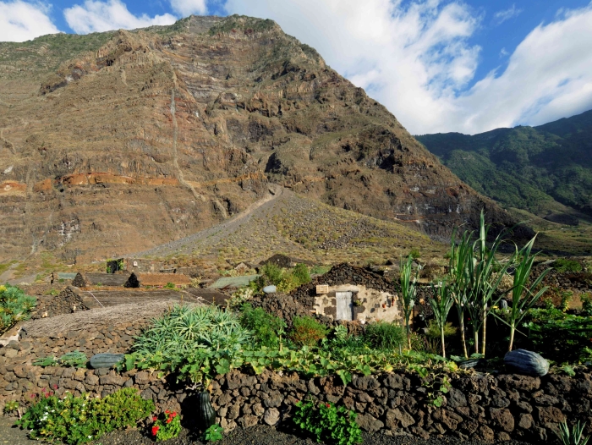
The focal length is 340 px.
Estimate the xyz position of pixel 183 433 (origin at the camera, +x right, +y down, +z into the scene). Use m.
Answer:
(-2.11, 3.94, 6.26)

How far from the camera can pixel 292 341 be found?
937cm

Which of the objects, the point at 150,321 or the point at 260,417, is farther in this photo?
the point at 150,321

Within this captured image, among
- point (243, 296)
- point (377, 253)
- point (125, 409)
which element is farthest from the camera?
point (377, 253)

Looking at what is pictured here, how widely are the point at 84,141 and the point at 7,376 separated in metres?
75.4

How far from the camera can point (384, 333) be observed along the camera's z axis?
31.8ft

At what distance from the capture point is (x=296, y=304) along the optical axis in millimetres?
10883

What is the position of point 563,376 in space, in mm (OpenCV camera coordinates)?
(4099, 2351, 5141)

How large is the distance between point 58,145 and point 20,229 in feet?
60.1

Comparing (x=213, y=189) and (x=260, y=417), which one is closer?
(x=260, y=417)

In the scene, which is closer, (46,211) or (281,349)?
(281,349)

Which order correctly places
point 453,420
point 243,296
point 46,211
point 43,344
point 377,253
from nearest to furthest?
point 453,420
point 43,344
point 243,296
point 377,253
point 46,211

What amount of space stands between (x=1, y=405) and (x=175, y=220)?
211ft

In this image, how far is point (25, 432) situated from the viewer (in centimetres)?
664

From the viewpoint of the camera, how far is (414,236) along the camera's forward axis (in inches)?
2456

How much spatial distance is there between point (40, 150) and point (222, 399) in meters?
82.2

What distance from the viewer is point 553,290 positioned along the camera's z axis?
12492 mm

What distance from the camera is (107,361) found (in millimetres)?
7184

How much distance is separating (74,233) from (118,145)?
64.9ft

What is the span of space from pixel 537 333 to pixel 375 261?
82.2ft

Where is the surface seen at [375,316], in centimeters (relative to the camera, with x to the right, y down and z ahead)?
(297, 351, 1249)

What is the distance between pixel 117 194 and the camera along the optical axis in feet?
213

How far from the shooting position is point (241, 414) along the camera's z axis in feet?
20.8
